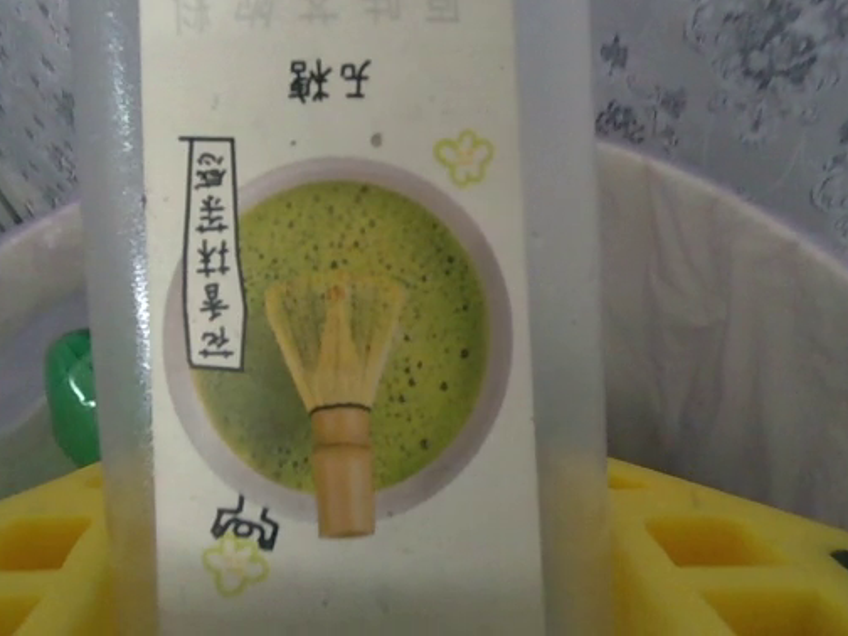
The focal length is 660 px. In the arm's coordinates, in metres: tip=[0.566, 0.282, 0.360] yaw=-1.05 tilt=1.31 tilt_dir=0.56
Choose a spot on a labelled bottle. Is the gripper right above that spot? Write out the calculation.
Labelled bottle: pixel (332, 248)
Spot straight below the gripper: (374, 481)
Gap right in the image ≈ 0.003 m
Gap up in the image ≈ -0.004 m
Image right, in the arm's axes = (cos(yaw), sin(yaw)) = (cos(-1.05), sin(-1.05)) = (0.498, -0.867)
Image up, in the arm's axes = (-sin(yaw), cos(yaw)) = (0.867, 0.498)
Move = gap right · image right + gap up · image up = 0.003 · (0.498, -0.867) + (-0.004) · (0.867, 0.498) = (-0.002, -0.005) m
New position = tip + move = (0.566, 0.282) + (-0.002, -0.005) = (0.564, 0.277) m
Distance to move = √((-0.002)² + (-0.005)²) = 0.005 m
Lined up (within 0.02 m)? 0.005 < 0.02, so yes
